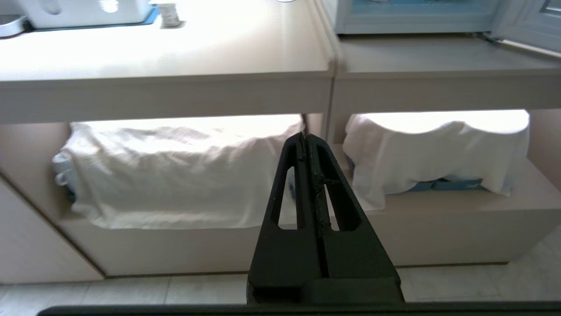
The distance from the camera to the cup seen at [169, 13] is 715 mm.
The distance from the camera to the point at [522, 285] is 1120 mm.
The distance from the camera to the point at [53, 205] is 866 mm.
